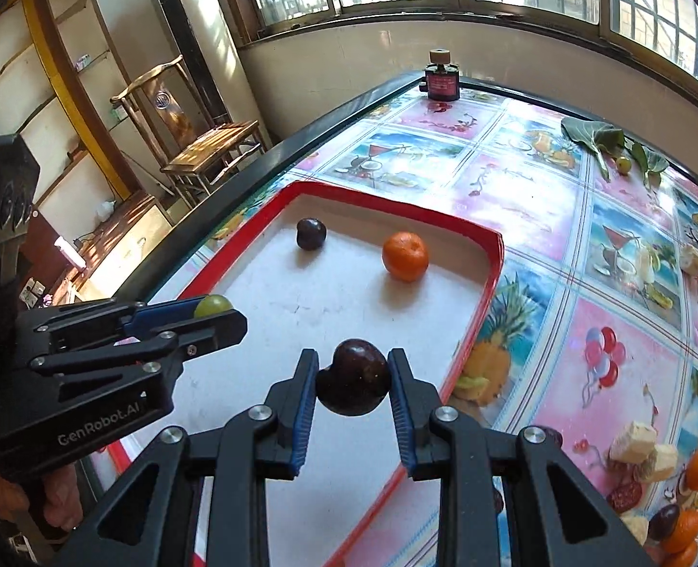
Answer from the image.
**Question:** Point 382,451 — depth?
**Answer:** approximately 15 cm

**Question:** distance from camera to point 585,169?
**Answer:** approximately 25 cm

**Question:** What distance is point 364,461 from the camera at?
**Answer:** approximately 15 cm

